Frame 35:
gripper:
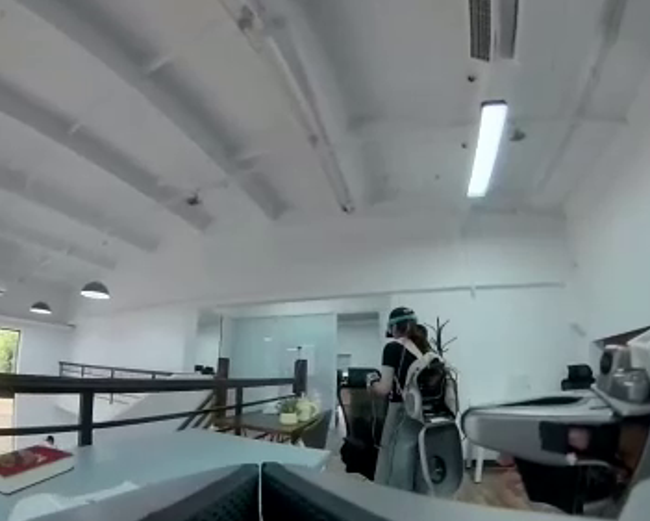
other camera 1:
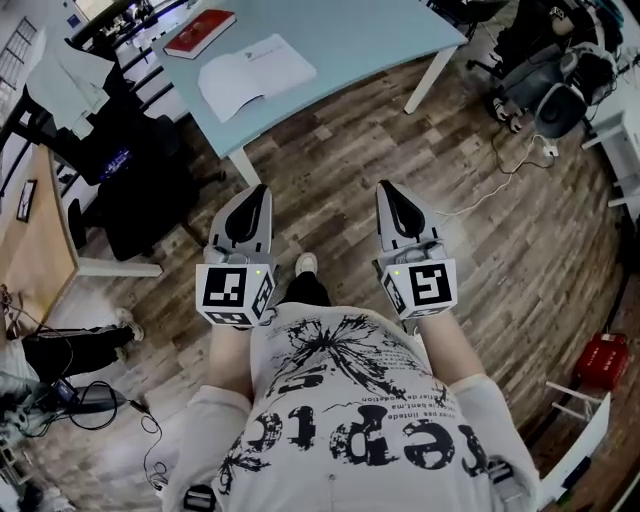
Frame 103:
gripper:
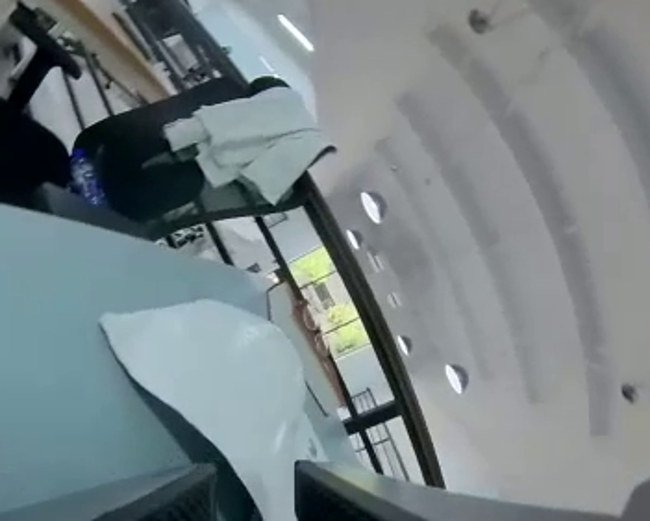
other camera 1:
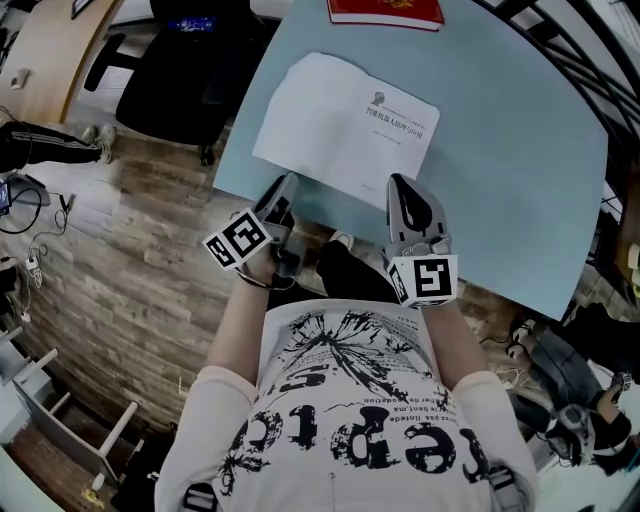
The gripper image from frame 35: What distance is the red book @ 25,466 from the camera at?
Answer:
1.0 ft
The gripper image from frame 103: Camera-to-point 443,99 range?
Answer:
12.9 ft
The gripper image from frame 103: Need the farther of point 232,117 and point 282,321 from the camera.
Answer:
point 232,117
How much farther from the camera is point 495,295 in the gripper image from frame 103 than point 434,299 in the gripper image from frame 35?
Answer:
2.5 ft
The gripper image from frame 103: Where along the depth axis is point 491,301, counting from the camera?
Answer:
15.5 ft
